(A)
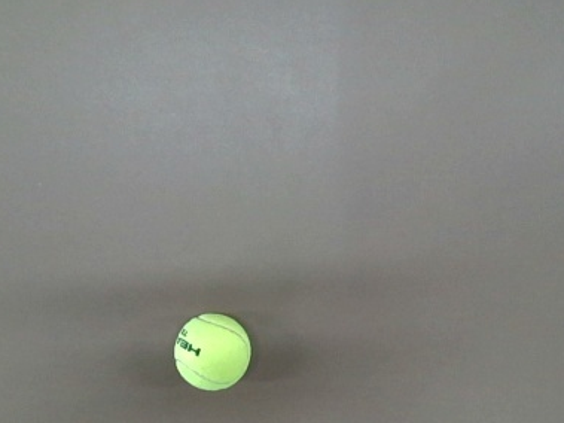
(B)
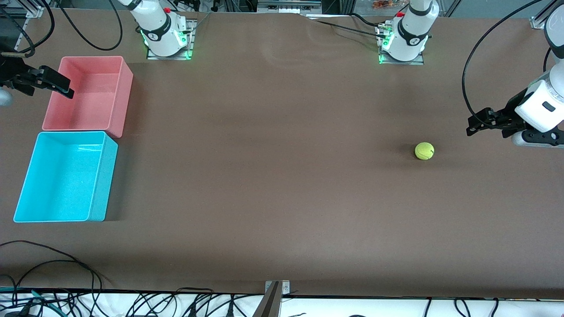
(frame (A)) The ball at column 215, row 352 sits 47.3 cm from the camera.
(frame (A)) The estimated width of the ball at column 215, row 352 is 6.5 cm.
